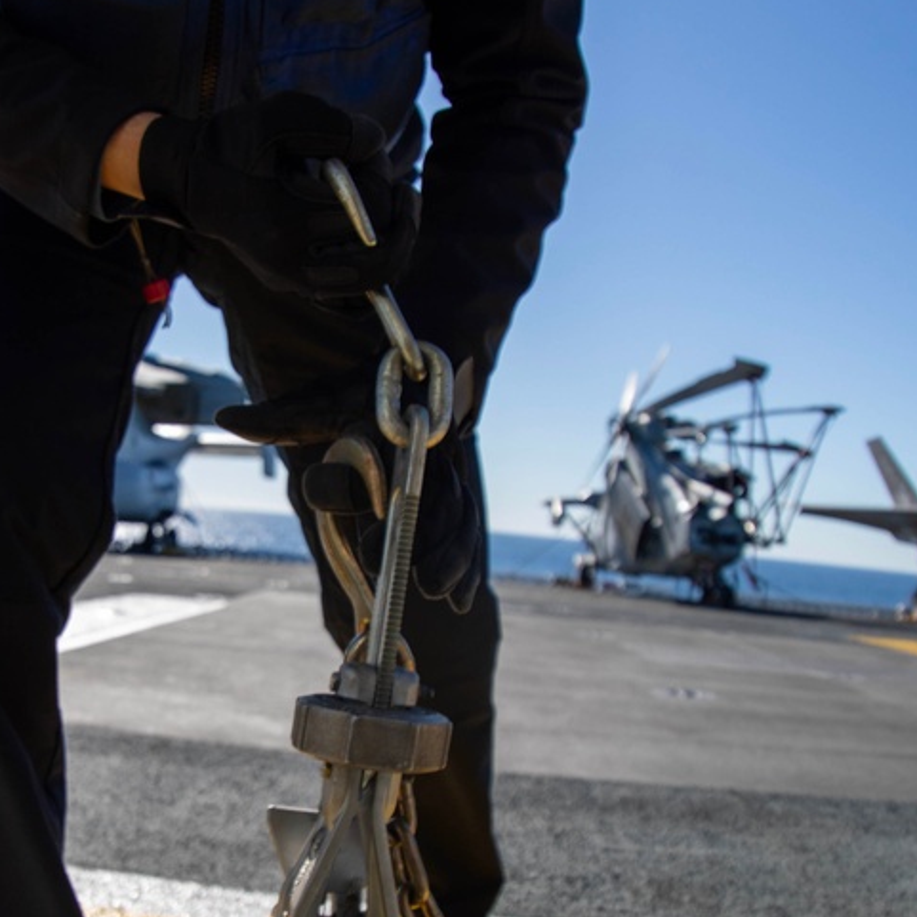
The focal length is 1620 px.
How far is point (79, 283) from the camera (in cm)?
124.1
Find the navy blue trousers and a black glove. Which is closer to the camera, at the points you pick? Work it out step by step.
Navy blue trousers: pixel (14, 586), depth: about 113.0 cm
Black glove: pixel (283, 191), depth: about 102.6 cm
Compare the depths: 102.6 < 113.0
Answer: black glove
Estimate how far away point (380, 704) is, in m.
0.940
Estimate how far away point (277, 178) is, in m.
1.035
